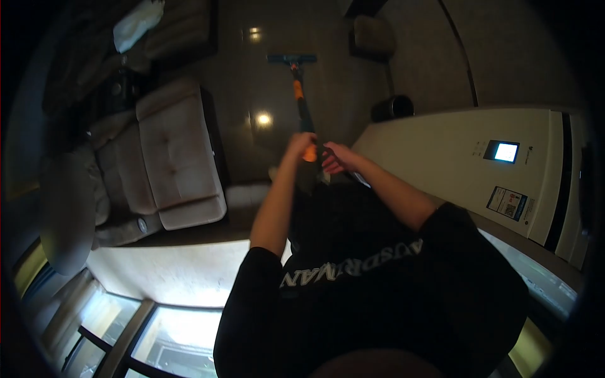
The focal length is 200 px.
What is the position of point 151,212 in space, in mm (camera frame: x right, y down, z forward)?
(-957, 137, 994)

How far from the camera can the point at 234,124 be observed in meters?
1.350

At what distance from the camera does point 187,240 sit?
108.2 centimetres

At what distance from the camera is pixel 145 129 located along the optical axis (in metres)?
0.882

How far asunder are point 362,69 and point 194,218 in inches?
63.65

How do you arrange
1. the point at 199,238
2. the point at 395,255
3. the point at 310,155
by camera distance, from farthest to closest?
the point at 199,238
the point at 310,155
the point at 395,255

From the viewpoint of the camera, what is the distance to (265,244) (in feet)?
1.318

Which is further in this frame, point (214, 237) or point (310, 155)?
point (214, 237)

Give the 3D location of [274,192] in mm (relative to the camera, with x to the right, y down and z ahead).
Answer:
(-54, 2, 443)

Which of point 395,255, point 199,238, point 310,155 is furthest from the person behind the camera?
point 199,238

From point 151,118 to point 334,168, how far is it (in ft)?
3.667

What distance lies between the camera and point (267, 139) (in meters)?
1.531

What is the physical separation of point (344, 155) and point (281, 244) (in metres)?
0.285

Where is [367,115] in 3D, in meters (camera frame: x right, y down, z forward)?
(0.545, -0.594, 1.380)

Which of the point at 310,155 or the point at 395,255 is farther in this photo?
the point at 310,155

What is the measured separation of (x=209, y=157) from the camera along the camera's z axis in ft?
3.292

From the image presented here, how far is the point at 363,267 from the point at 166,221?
1.203 m

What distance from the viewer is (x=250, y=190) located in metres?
1.193

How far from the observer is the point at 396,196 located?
0.379 m

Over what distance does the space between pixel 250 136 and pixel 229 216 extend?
0.628 metres

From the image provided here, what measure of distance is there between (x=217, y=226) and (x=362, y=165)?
1004mm

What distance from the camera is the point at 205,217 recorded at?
1.047 meters
